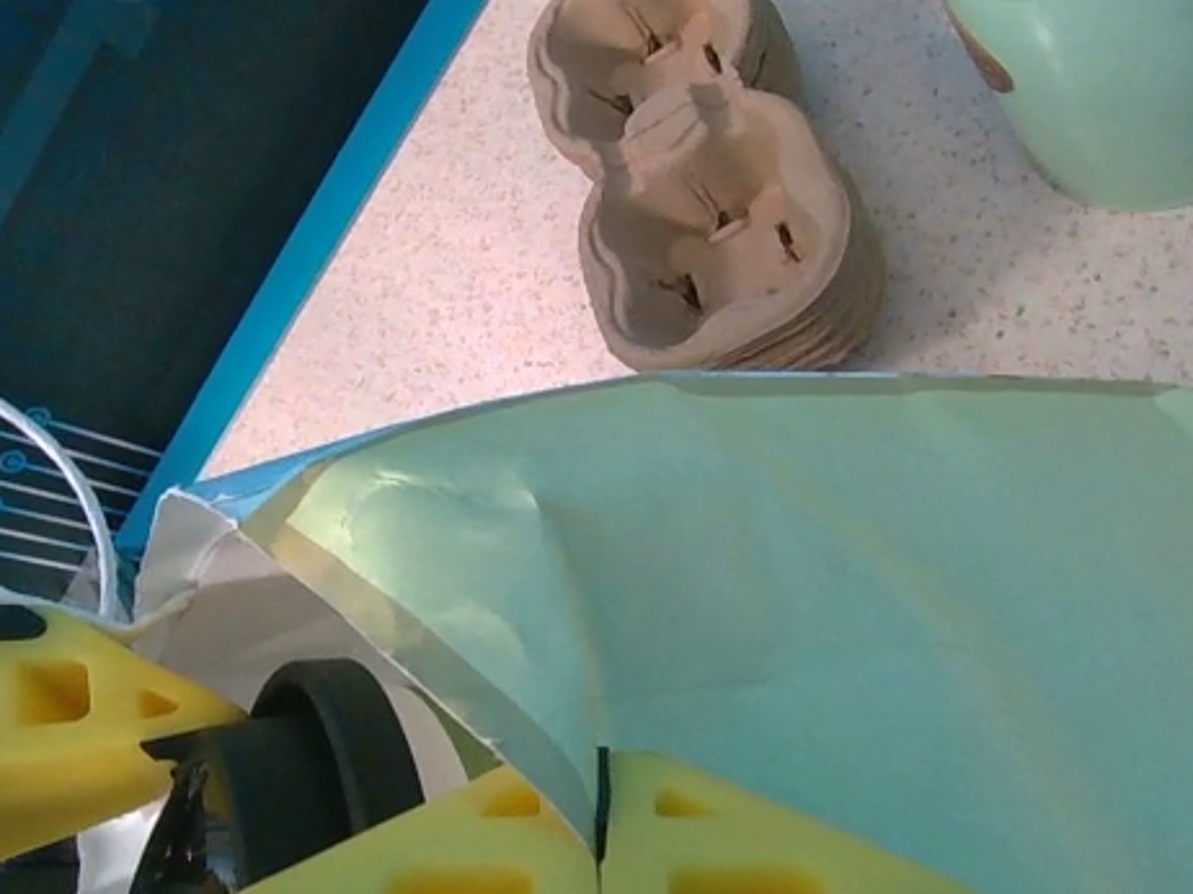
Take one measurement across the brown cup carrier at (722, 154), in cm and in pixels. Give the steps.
Actual size ≈ 9.8 cm
Edge pixels: (581, 219), (805, 117)
Apparent size = √((805 - 581)² + (219 - 117)²) = 246 px
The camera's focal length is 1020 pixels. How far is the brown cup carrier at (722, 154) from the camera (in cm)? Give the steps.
Depth = focal length · actual size / apparent size = 1020 · 9.8 / 246 = 40.6 cm
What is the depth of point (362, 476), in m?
0.115
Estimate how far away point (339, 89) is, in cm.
72.5
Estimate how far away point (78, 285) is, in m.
0.680
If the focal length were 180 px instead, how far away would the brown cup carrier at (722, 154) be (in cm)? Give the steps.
Depth = focal length · actual size / apparent size = 180 · 9.8 / 246 = 7.2 cm
